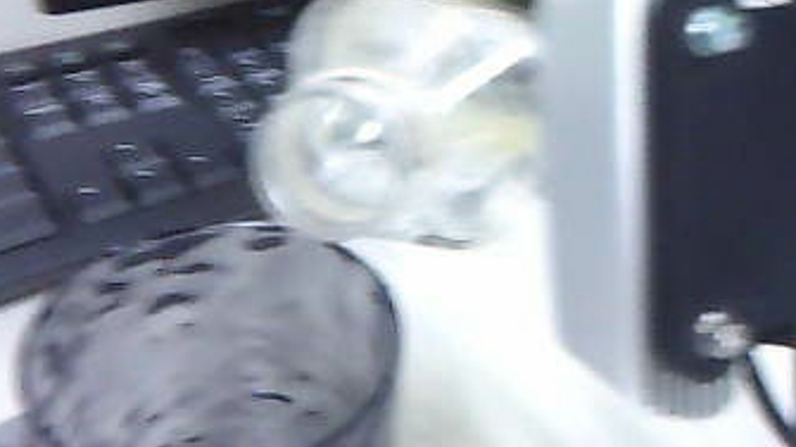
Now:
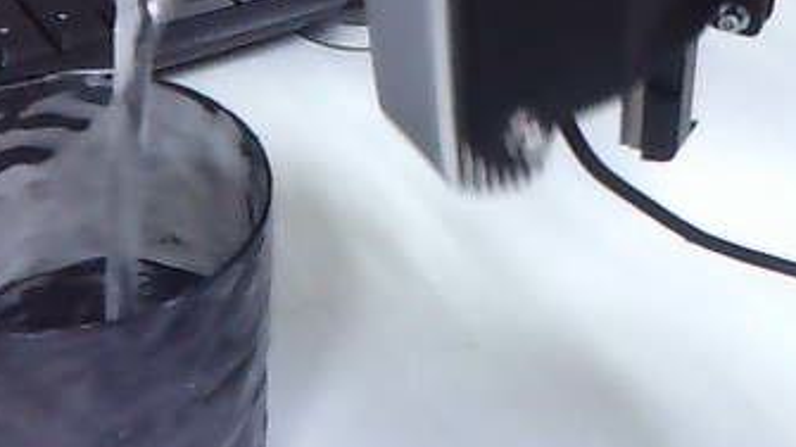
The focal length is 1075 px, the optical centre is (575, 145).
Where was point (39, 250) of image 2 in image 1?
[187, 388]
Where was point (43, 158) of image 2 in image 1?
[196, 301]
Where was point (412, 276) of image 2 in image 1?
[516, 411]
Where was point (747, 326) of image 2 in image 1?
out of view
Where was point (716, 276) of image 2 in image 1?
out of view
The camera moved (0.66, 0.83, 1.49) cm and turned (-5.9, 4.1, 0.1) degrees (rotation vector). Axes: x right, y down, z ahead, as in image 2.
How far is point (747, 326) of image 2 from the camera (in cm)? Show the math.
Match in image 1: out of view, so can't triangulate
Depth ≈ 34.0 cm
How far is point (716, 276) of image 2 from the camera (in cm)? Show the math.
Match in image 1: out of view, so can't triangulate
Depth ≈ 35.5 cm
